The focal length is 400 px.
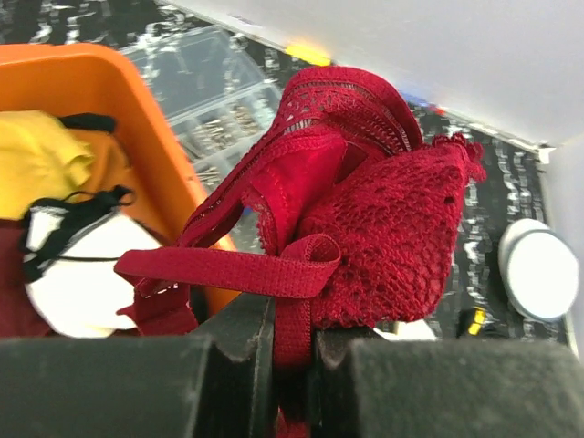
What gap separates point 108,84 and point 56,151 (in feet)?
0.34

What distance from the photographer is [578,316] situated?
787 millimetres

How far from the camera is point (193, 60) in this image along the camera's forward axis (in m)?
0.61

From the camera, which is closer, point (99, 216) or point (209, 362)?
point (209, 362)

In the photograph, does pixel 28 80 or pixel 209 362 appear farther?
pixel 28 80

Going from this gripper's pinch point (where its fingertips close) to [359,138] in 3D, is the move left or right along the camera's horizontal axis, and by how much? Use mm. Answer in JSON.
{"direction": "right", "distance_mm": 21}

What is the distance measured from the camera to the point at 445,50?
2.315 ft

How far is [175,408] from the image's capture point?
3.1cm

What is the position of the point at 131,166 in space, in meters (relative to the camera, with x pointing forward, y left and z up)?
(0.488, 0.197, 0.065)

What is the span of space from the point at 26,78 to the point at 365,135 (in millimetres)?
435

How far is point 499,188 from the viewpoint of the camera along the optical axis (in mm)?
815

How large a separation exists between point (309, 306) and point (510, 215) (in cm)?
83.9

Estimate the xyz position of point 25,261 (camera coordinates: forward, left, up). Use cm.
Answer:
(34.5, 23.4, -3.7)

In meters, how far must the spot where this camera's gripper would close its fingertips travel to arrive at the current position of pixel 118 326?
0.28

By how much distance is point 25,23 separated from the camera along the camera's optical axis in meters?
0.53

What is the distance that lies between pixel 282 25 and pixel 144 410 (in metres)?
0.74

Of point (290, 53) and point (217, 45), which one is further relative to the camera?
point (290, 53)

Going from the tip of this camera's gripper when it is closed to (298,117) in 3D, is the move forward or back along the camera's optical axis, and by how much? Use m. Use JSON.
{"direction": "back", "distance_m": 0.038}

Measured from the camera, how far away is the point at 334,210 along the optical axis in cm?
10.2

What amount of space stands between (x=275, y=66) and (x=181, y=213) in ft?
1.18

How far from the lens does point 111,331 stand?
36.7 centimetres

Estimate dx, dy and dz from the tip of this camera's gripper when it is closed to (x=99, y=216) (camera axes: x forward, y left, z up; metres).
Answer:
(0.261, 0.199, 0.021)

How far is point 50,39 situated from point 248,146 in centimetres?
30.0

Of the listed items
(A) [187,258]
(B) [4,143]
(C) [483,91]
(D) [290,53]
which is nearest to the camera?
(A) [187,258]

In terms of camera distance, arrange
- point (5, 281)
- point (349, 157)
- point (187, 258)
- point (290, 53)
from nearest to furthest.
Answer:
point (187, 258), point (349, 157), point (5, 281), point (290, 53)

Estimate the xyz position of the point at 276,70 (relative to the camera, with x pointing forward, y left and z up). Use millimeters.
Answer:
(677, 25, 254)

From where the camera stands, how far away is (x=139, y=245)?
0.42 m
